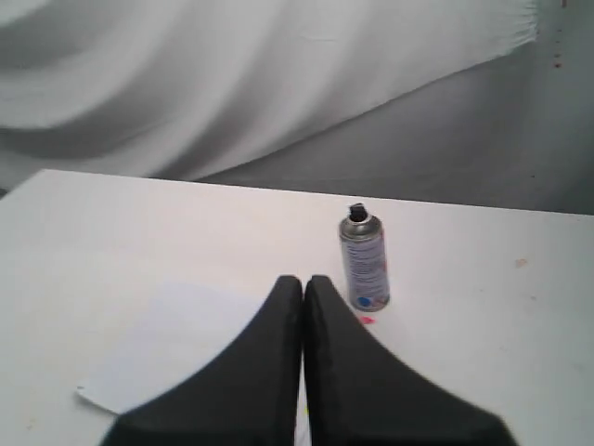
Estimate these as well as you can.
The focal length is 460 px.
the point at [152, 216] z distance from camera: 94.8 centimetres
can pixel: [364, 261]
